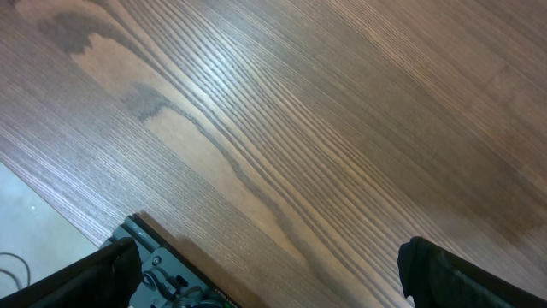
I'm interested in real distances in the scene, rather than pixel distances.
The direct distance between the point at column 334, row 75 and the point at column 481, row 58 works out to 200mm.
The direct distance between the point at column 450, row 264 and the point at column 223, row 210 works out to 286mm.
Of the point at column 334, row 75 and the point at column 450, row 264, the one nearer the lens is the point at column 450, row 264.
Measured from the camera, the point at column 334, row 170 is 343mm away.
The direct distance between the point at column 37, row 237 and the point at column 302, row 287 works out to 321mm.
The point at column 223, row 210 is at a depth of 334mm.
